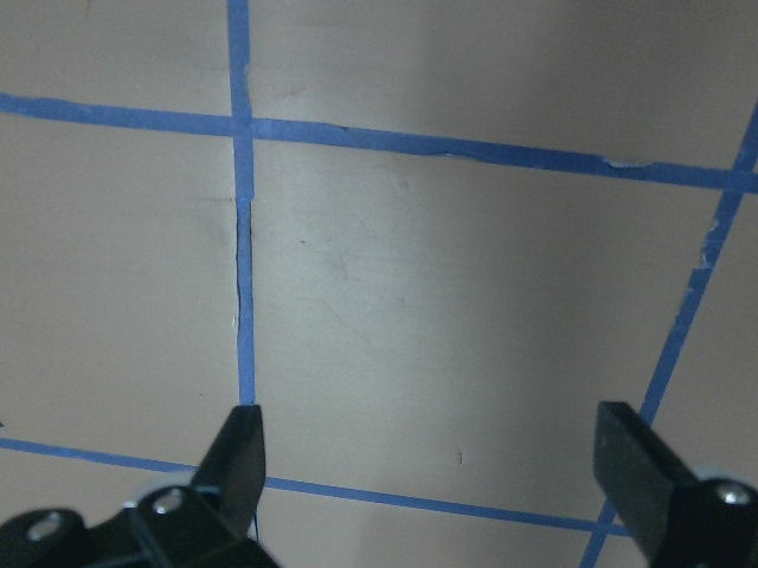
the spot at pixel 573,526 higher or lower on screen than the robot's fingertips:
lower
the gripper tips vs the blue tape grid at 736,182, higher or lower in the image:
lower
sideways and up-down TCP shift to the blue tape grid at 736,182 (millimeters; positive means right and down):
151, -63
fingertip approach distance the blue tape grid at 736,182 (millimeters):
122
